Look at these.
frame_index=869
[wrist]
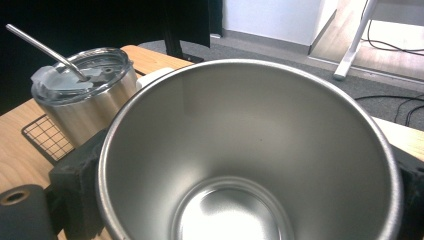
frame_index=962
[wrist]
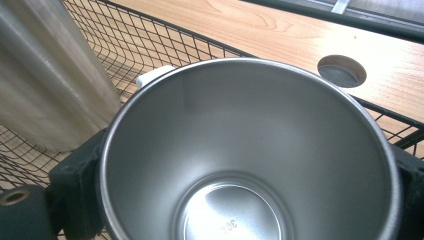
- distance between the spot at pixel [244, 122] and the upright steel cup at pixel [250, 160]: 2.3 cm
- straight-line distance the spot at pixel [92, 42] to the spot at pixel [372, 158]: 31.7 cm
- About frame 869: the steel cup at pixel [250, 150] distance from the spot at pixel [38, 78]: 20.1 cm
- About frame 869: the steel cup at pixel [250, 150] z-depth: 11.1 cm
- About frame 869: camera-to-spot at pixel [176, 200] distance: 10.5 cm
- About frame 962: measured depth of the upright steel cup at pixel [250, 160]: 11.3 cm
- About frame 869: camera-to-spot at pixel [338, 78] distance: 140.1 cm
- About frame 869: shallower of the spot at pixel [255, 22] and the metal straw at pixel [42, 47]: The metal straw at pixel [42, 47]
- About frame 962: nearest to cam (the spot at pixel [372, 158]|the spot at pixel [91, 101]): The spot at pixel [372, 158]
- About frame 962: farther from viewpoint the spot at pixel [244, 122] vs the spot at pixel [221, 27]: The spot at pixel [221, 27]
